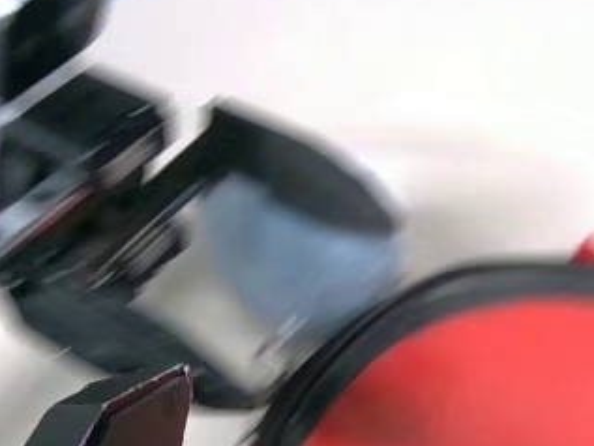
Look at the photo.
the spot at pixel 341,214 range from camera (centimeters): 23
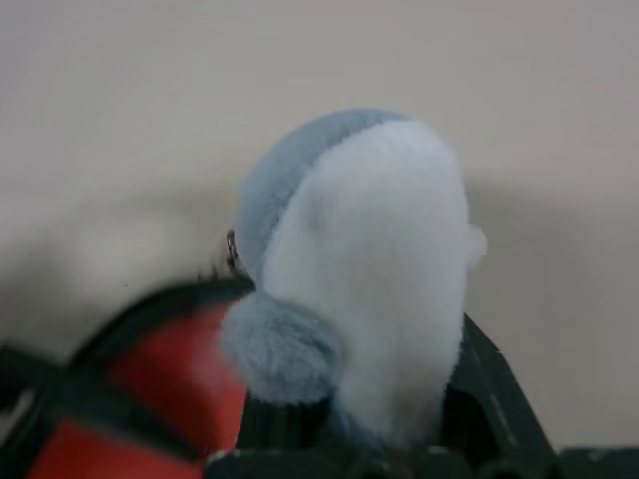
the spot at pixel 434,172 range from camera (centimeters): 7
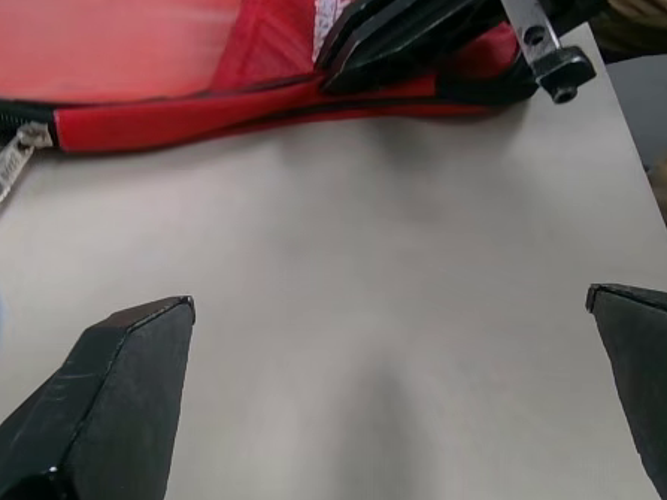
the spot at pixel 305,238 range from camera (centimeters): 19
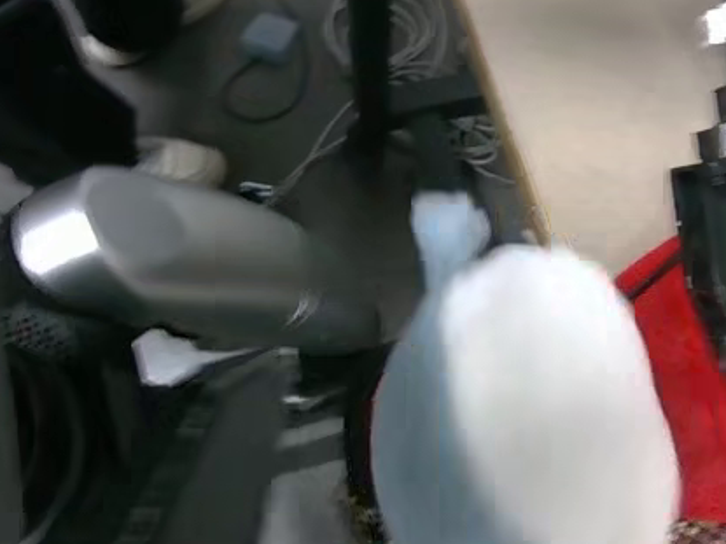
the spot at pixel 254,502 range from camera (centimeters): 9
